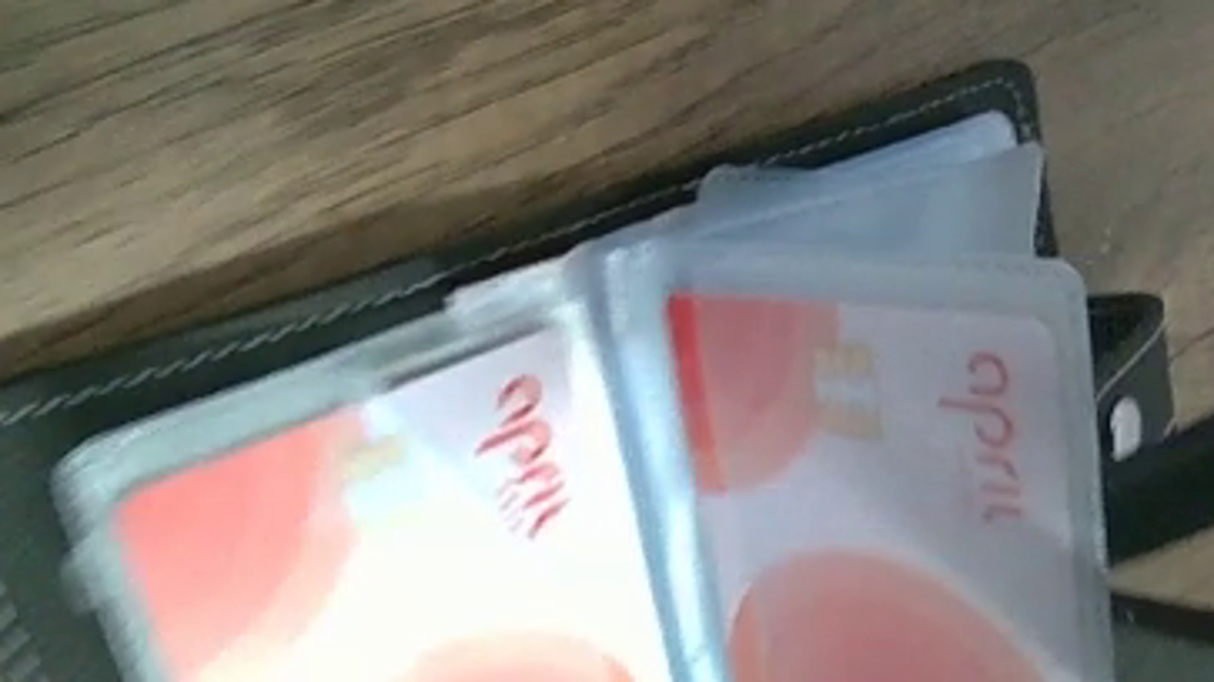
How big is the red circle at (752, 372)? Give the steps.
True size ≈ 2.4 cm
Edge pixels: (752, 299), (752, 486)
Size in pixels = 486 − 299 = 187 px
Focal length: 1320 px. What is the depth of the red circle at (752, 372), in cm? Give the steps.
Distance = focal length × true size ÷ size in pixels = 1320 × 2.4 ÷ 187 = 16.9 cm
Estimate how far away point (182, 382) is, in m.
0.14
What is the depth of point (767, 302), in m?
0.16
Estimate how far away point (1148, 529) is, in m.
0.15
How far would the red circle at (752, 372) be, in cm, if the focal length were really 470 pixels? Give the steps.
Distance = focal length × true size ÷ size in pixels = 470 × 2.4 ÷ 187 = 6.0 cm
